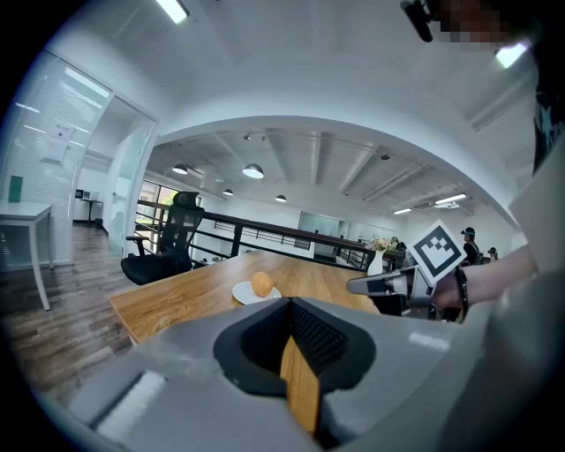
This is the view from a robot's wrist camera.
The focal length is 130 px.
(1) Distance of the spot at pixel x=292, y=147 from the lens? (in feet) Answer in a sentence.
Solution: The camera is separated from the spot at pixel x=292, y=147 by 12.8 ft.
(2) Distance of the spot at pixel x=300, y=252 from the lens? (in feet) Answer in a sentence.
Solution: The camera is separated from the spot at pixel x=300, y=252 by 20.9 ft.
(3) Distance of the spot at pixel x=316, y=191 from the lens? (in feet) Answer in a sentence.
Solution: The camera is separated from the spot at pixel x=316, y=191 by 20.2 ft.
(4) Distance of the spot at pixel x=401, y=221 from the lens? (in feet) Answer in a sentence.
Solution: The camera is separated from the spot at pixel x=401, y=221 by 17.6 ft.
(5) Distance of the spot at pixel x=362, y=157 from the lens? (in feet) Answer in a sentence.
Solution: The camera is separated from the spot at pixel x=362, y=157 by 10.8 ft.
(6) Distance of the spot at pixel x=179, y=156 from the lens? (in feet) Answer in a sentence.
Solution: The camera is separated from the spot at pixel x=179, y=156 by 14.2 ft.
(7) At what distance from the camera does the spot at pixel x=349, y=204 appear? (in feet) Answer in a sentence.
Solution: The image puts the spot at pixel x=349, y=204 at a depth of 19.4 ft.
